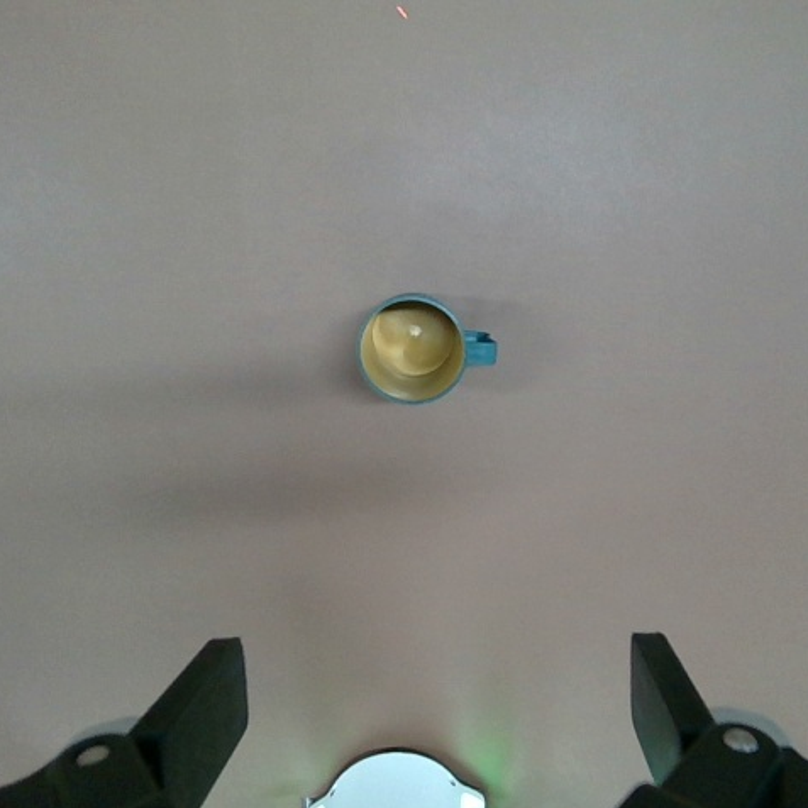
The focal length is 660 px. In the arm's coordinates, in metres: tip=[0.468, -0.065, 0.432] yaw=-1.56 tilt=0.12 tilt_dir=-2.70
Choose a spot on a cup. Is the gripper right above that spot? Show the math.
Cup: at (415, 351)
Spot straight below the gripper: (440, 378)
Offset right in the picture ≈ -0.021 m
Offset up in the picture ≈ 0.018 m
Picture right, in the arm's axes = (cos(yaw), sin(yaw)) = (cos(-1.56), sin(-1.56)) = (0.011, -1.000)
Picture up, in the arm's axes = (-sin(yaw), cos(yaw)) = (1.000, 0.011)
Move = offset right × picture right + offset up × picture up = -0.021 × (0.011, -1.000) + 0.018 × (1.000, 0.011) = (0.018, 0.021) m
Goal = tip + move = (0.468, -0.065) + (0.018, 0.021) = (0.486, -0.044) m
Length of the move = √(0.018² + 0.021²) = 0.028 m
Lined up (within 0.02 m)? 0.028 ≥ 0.02, so no
